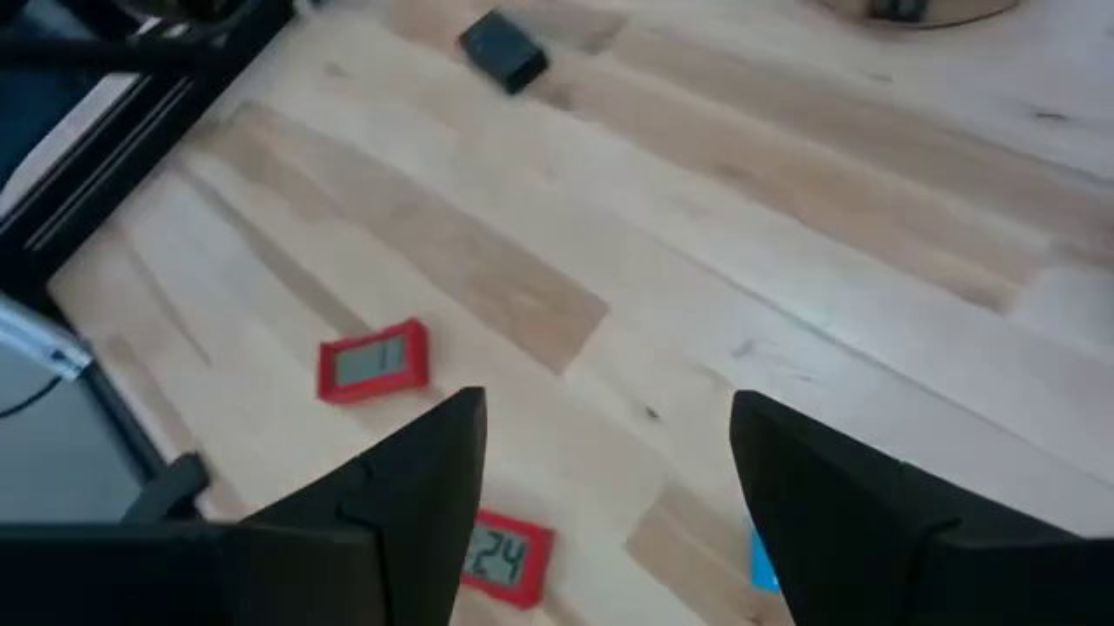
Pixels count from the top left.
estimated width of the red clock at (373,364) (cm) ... 3.4
